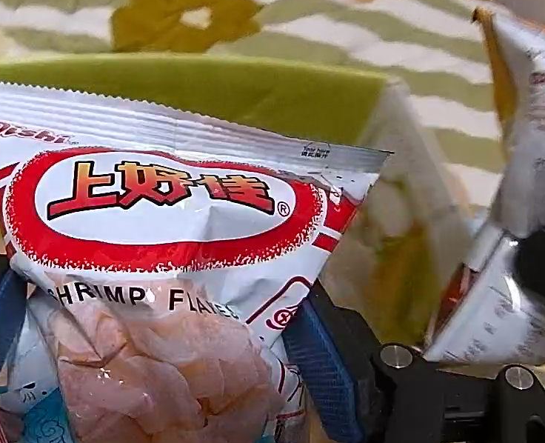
Distance from camera to the surface at (283, 27) minus distance to the surface at (412, 204): what is it? Use centimeters. Spell it out.
forty-three centimetres

Which is the more distant of the surface at (367, 15) and the surface at (91, 225)?
the surface at (367, 15)

How far back from the lens is the surface at (296, 234)? Use centimeters. Spell it out.
ten centimetres

